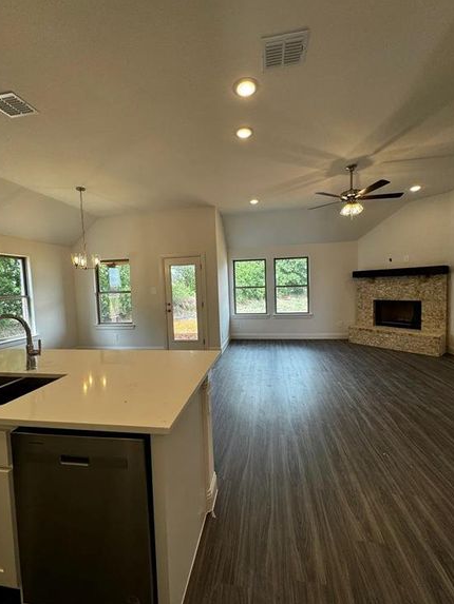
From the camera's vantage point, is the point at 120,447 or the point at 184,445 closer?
the point at 120,447

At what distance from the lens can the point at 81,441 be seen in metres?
1.09

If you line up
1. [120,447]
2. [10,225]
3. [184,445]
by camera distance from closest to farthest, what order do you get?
[120,447] < [184,445] < [10,225]

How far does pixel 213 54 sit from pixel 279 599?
10.1 feet

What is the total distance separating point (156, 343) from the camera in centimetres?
591

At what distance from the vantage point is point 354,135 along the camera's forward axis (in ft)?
9.64

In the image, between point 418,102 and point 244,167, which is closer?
point 418,102

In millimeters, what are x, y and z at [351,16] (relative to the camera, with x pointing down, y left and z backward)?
(-1645, -712, -1588)

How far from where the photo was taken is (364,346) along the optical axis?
6026mm

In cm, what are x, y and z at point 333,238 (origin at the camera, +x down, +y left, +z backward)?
(-149, -249, -656)

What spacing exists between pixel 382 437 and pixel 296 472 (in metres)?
0.99

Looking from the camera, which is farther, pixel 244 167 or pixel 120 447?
pixel 244 167

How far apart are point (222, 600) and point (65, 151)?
3.94 metres

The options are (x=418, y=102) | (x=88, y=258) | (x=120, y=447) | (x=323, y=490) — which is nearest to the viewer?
(x=120, y=447)

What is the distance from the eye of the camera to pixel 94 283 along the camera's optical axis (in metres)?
6.15

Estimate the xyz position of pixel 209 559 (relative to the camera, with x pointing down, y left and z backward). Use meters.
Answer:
(1.39, 0.09, -1.52)

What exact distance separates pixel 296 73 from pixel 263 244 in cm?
482

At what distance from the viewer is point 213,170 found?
3728mm

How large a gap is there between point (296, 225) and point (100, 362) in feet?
17.9

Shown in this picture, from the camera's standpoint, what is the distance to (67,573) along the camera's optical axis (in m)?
1.19

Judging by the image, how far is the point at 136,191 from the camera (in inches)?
174

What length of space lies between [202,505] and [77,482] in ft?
2.89

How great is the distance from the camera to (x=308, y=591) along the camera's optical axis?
4.41 ft
